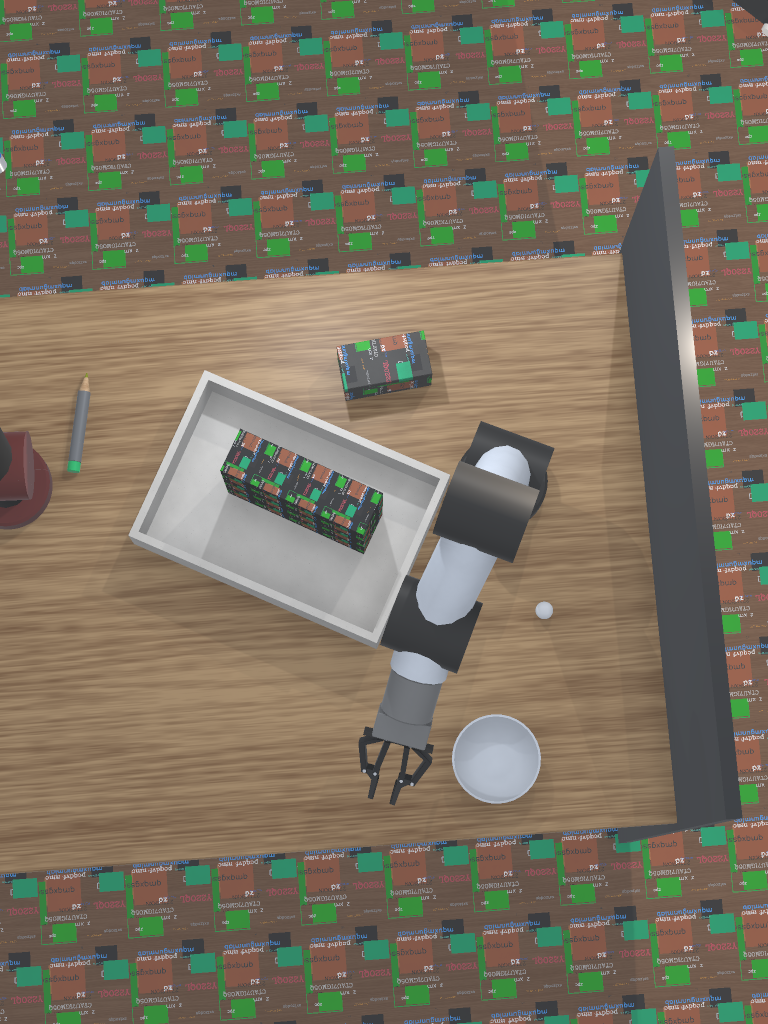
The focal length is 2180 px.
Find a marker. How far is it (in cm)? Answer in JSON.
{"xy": [79, 427], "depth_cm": 314.8}
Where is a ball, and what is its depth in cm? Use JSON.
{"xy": [544, 610], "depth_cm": 309.7}
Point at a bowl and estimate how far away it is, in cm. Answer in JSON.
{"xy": [496, 759], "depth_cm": 308.1}
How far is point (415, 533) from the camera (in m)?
3.138
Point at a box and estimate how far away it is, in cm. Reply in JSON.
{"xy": [384, 365], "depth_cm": 310.9}
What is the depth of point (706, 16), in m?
4.096
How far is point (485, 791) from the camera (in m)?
3.064
